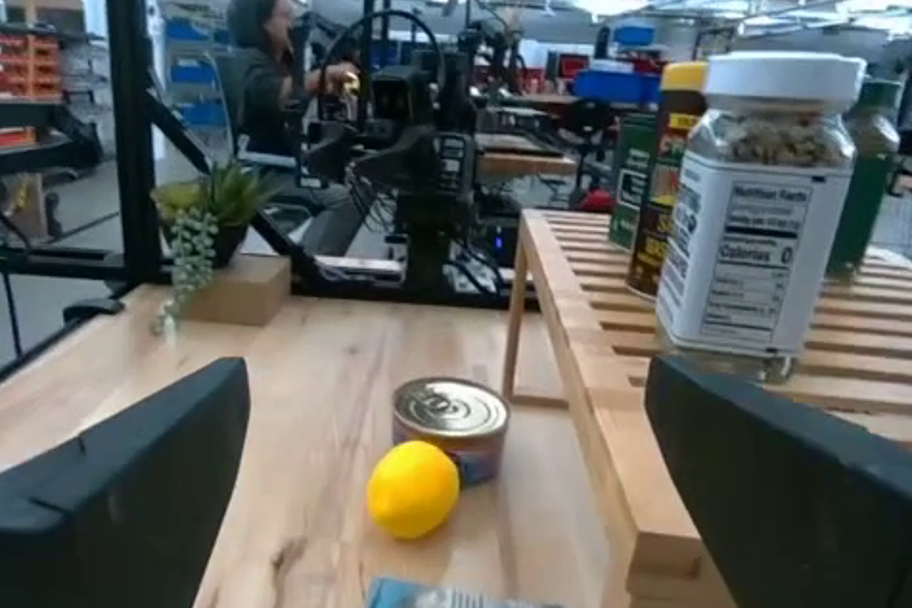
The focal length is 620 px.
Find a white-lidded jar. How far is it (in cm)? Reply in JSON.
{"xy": [765, 202], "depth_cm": 19.9}
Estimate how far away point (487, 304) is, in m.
0.76
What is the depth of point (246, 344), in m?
0.62
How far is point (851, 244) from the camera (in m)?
0.33
